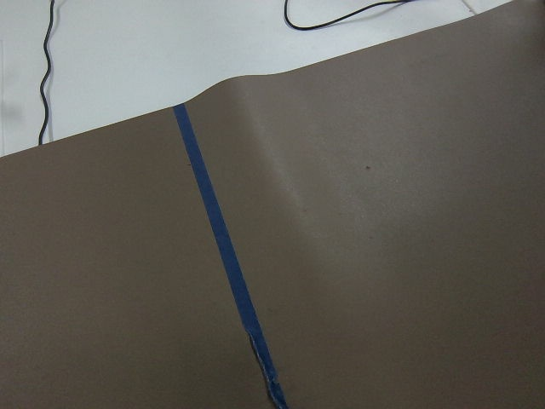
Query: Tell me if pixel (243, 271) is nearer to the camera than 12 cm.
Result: no
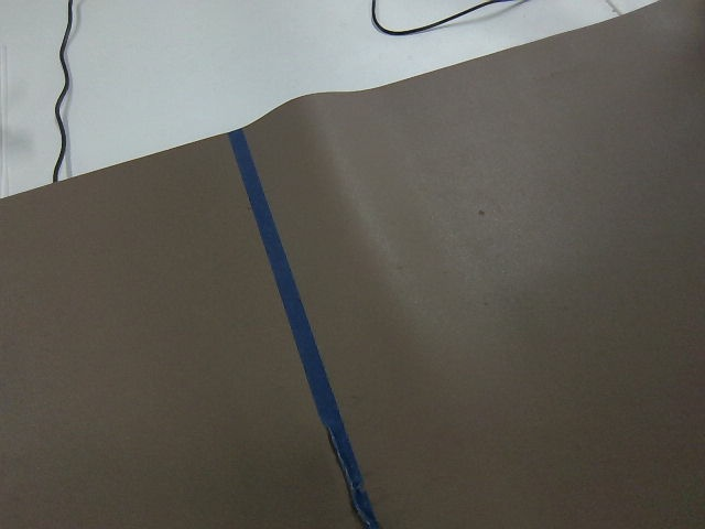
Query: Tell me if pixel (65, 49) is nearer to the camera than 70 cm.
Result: yes
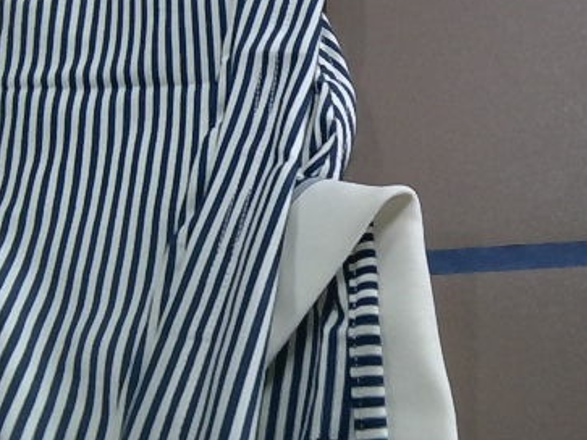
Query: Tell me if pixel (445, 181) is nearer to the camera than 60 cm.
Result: yes
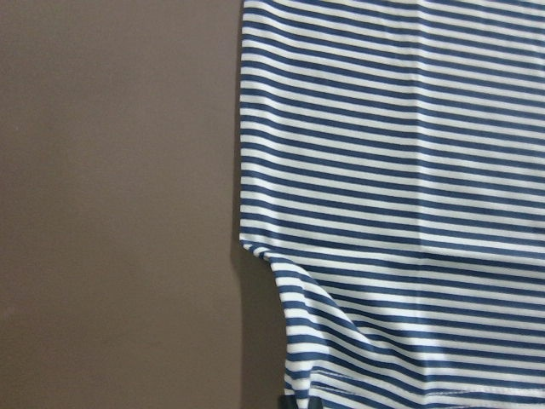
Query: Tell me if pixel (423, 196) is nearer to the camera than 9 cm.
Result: no
